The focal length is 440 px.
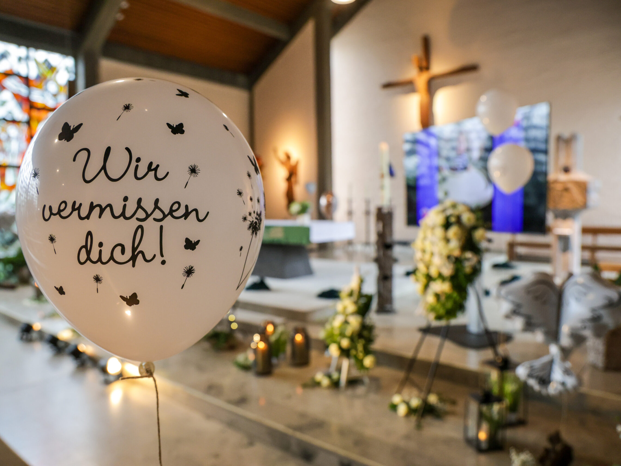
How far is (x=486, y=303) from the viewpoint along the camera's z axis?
153 inches

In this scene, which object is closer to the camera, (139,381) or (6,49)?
(139,381)

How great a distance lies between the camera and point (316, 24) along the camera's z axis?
8437mm

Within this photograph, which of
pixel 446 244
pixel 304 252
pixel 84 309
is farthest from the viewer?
pixel 304 252

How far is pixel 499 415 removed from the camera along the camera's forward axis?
1.80 metres

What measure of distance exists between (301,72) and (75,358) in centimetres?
725

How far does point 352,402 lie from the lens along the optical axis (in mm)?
2270

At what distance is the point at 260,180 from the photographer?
1.00 m

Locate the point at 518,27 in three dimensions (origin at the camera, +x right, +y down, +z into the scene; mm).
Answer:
(3191, -3144, 6720)

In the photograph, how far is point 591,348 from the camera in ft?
7.62

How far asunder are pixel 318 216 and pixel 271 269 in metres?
3.77

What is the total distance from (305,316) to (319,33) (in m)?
6.65

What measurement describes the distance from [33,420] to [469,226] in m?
2.39

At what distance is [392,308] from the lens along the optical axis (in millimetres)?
3681

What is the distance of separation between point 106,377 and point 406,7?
7.86 meters

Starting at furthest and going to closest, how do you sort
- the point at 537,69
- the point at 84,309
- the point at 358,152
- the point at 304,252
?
the point at 358,152 → the point at 537,69 → the point at 304,252 → the point at 84,309

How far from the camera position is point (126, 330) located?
0.87 m

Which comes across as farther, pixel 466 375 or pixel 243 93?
pixel 243 93

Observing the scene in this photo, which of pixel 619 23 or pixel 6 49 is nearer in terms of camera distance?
pixel 619 23

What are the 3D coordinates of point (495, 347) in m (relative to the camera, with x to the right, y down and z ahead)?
(1.05, 0.65, 2.48)

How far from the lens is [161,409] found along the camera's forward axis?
241cm

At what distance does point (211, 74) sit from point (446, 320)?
334 inches

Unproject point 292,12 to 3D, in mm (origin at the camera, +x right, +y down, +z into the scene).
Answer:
(-360, -4304, 8577)
